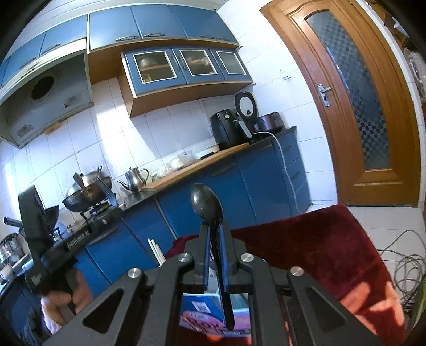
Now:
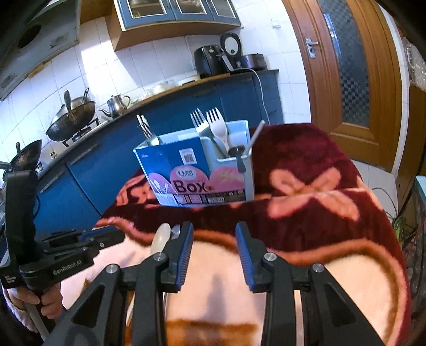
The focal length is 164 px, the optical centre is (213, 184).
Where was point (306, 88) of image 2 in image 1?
[326, 141]
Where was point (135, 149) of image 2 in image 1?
hidden
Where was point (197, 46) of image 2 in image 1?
[213, 111]
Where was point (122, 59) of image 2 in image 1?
[138, 126]
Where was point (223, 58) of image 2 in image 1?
[240, 124]
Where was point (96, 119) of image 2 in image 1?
[114, 194]
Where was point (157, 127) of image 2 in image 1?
[177, 211]
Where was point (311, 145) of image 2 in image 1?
[342, 249]
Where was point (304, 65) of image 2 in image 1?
[320, 116]
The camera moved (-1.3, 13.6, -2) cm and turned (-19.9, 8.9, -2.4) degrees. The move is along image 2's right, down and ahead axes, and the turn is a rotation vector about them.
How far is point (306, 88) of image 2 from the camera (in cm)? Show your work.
In image 1: (326, 141)
Lens distortion: too large to triangulate
Estimated depth ≈ 103.5 cm
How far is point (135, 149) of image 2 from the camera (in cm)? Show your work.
In image 1: hidden, so can't triangulate
Estimated depth ≈ 25.0 cm
